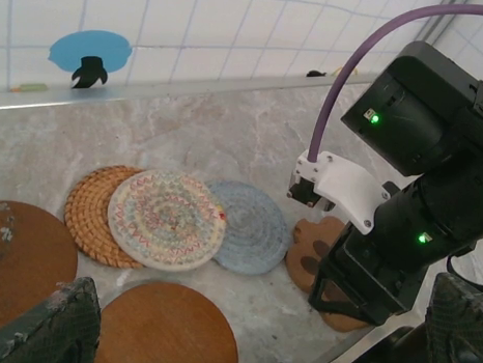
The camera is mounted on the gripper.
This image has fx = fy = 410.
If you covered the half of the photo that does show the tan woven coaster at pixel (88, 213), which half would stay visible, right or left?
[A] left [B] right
B
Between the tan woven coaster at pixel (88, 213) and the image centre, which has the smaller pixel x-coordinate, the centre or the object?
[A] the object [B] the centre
A
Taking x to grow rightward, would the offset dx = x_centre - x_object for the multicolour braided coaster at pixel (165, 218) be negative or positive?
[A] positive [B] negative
A
